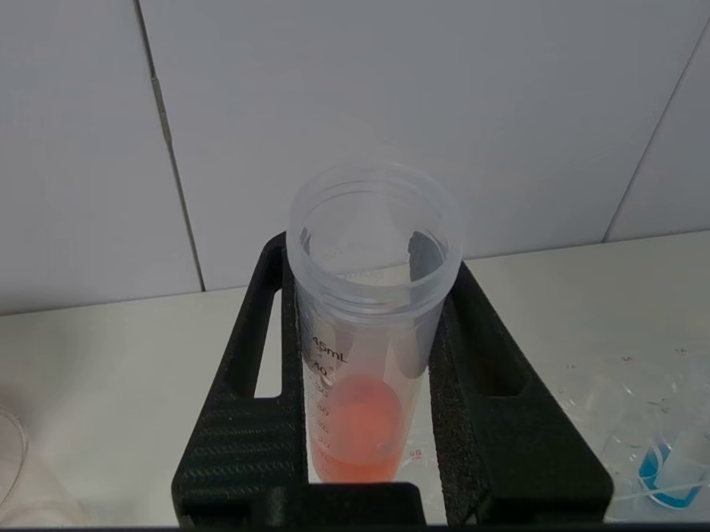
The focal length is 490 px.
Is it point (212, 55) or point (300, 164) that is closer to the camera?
point (212, 55)

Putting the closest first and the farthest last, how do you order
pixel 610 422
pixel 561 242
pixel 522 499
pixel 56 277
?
pixel 522 499
pixel 610 422
pixel 56 277
pixel 561 242

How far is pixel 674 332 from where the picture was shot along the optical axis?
425 mm

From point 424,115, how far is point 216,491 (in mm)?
344

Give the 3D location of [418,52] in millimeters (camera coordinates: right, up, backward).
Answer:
(42, 146, -336)

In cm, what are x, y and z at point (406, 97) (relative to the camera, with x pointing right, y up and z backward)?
(3.7, 12.2, -35.6)

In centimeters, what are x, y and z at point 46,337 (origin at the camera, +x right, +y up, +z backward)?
(-26.1, -6.0, -39.4)

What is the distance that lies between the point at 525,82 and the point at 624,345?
22.5 centimetres

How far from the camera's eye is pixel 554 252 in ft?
1.617

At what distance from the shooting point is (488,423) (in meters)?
0.074

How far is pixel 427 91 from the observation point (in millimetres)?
357

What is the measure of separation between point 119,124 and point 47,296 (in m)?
0.183

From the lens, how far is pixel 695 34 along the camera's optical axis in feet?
1.222

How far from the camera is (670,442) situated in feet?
1.160

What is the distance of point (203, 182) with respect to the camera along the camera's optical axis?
14.40 inches

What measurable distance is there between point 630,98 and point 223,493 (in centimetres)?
43.8

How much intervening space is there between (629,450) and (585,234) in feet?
0.708

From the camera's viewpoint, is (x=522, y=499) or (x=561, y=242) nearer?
(x=522, y=499)

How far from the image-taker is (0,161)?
0.321 meters

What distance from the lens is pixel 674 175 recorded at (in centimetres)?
46.3

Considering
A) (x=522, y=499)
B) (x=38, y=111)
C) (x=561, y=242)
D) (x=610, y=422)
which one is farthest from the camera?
(x=561, y=242)

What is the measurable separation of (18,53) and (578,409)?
443 millimetres

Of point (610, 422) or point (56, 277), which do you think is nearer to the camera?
point (610, 422)
